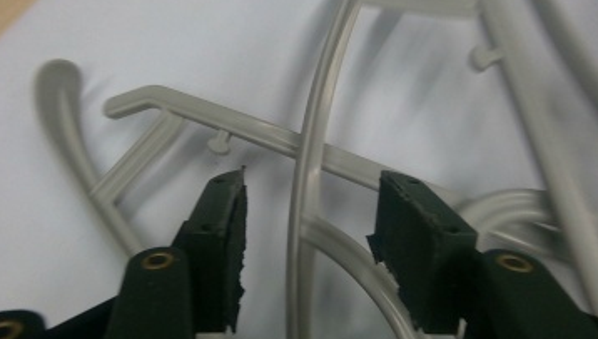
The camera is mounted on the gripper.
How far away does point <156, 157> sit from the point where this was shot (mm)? 170
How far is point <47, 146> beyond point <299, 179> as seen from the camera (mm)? 49
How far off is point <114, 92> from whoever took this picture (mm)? 194
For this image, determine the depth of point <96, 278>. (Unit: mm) 156
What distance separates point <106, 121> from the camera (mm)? 187
